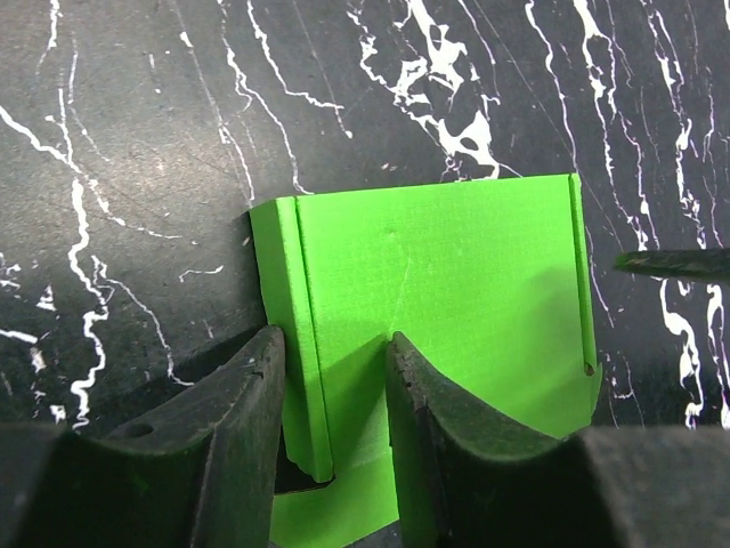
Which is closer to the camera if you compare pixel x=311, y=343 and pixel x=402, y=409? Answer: pixel x=402, y=409
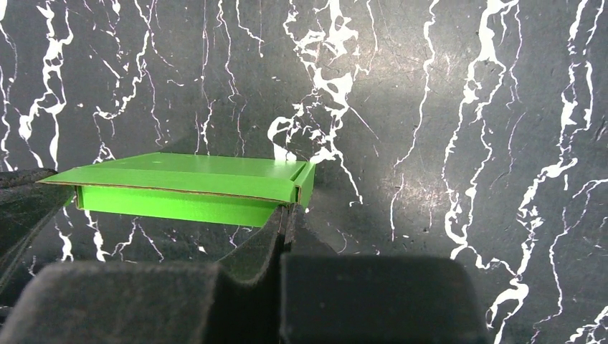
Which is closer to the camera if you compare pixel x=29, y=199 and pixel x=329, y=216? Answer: pixel x=29, y=199
